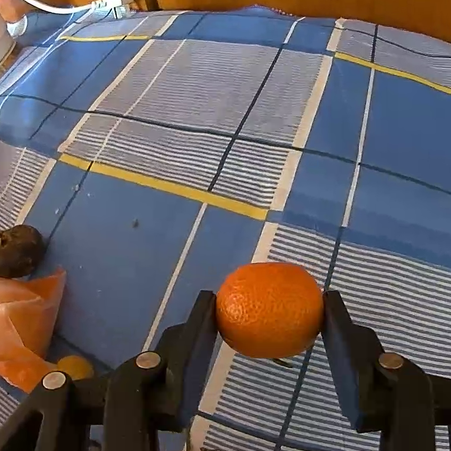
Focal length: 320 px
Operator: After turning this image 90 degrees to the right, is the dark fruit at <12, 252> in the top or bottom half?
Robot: top
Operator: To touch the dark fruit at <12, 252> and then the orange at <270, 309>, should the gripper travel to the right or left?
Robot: right
